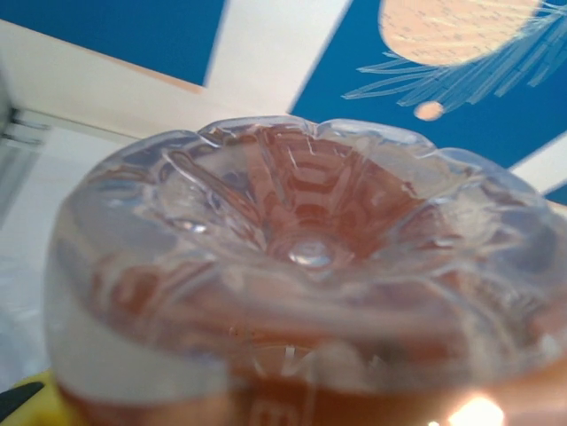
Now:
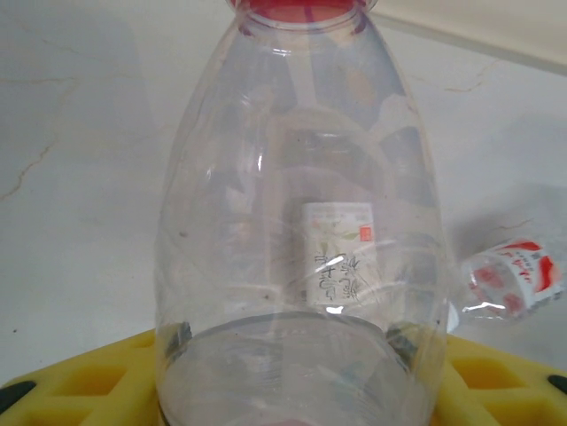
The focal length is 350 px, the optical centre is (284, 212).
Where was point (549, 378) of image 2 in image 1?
on the gripper
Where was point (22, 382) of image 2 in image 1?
on the gripper
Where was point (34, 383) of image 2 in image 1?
on the gripper
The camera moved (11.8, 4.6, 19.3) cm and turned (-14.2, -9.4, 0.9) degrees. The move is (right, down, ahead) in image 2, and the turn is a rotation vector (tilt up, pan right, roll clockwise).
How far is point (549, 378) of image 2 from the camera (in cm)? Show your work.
Match in image 1: it moves with the camera, so can't triangulate
Depth by eye ~ 6.2 cm
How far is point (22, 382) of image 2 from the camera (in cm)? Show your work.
Match in image 1: it moves with the camera, so can't triangulate
Depth by eye ~ 6.4 cm
